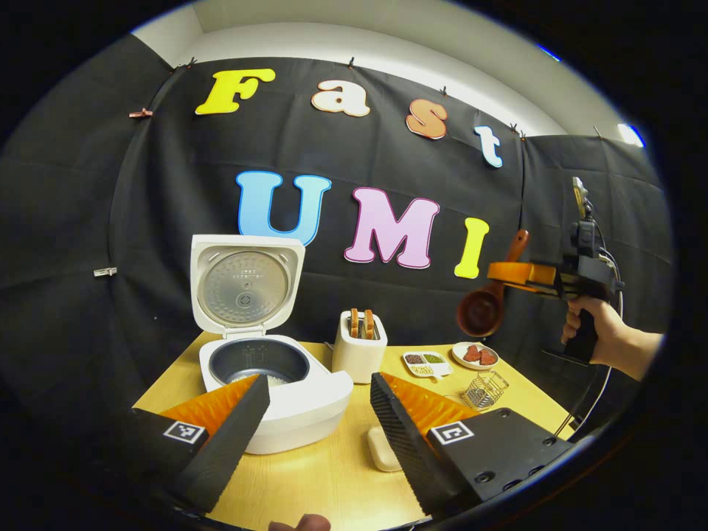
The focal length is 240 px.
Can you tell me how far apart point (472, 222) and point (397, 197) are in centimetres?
38.8

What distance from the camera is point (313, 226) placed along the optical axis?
770mm

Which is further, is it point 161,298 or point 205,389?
point 161,298

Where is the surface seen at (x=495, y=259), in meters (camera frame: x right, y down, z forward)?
(0.700, -0.035, 1.019)

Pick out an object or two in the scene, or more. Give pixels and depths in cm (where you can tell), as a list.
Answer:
- boxy white toaster [360,346]: 55.7 cm
- dark inner pot [258,361]: 48.2 cm
- wooden spoon [492,295]
- rice cooker [276,391]: 29.3 cm
- small round plate [475,355]: 77.7 cm
- wire chopstick holder [484,389]

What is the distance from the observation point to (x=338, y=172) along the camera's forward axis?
764mm

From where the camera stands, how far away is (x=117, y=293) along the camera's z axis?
1.812 feet

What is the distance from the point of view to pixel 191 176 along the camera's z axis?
62.1 centimetres

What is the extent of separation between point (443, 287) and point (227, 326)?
2.720 feet

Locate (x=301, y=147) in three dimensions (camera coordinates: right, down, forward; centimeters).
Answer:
(-16.7, -46.9, 71.4)

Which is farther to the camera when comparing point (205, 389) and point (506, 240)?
point (506, 240)

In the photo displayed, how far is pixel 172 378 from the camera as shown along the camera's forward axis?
401mm

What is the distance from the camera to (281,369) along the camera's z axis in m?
0.481

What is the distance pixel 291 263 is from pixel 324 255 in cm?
31.8

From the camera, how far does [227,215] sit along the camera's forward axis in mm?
685

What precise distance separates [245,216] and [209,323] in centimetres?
44.1

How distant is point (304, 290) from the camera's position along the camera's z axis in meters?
0.797

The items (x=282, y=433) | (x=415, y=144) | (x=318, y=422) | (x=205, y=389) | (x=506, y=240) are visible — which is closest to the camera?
(x=282, y=433)
